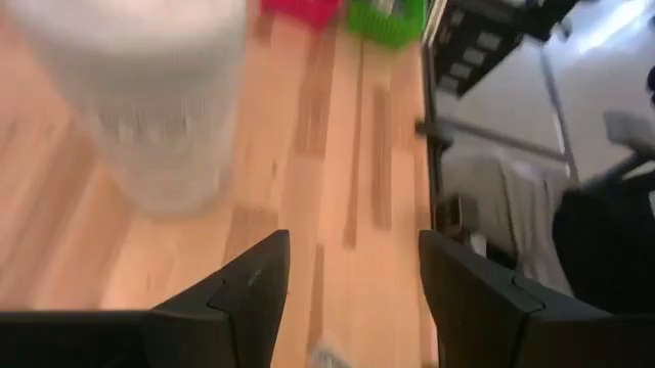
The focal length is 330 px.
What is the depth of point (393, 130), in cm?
44.3
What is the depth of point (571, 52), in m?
2.286
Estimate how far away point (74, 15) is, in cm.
13.0
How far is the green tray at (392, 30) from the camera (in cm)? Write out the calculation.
Real size ≈ 10.7 cm
Edges: (348, 24), (424, 24)
Apparent size = 424 − 348 = 76 px
Depth = focal length × real size / apparent size = 330 × 10.7 / 76 = 46.5 cm
